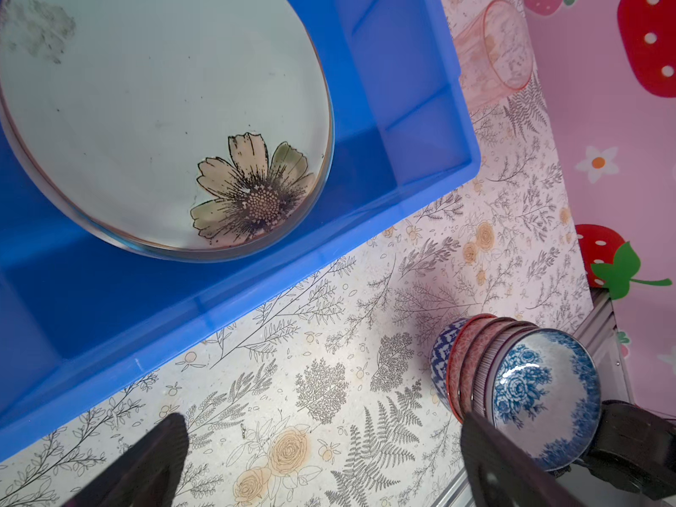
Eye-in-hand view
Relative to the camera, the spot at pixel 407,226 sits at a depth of 348 mm.
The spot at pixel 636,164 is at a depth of 501 mm.
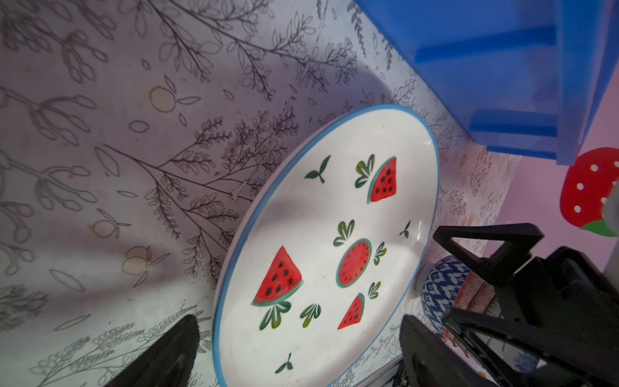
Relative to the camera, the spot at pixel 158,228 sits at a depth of 101 mm.
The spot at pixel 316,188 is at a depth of 118 mm.
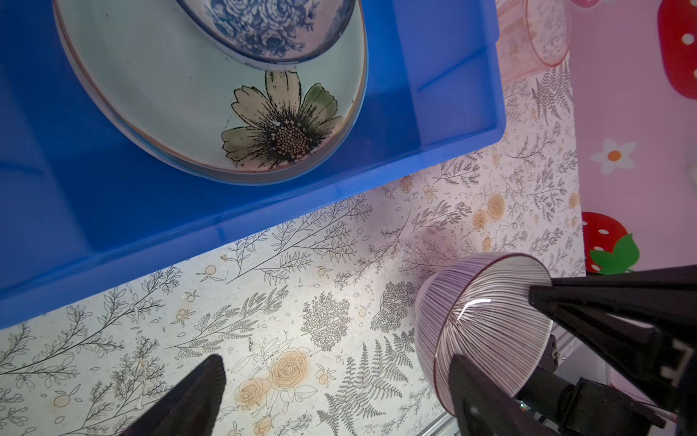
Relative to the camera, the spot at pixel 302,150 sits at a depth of 197 mm.
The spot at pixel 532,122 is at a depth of 399 mm.
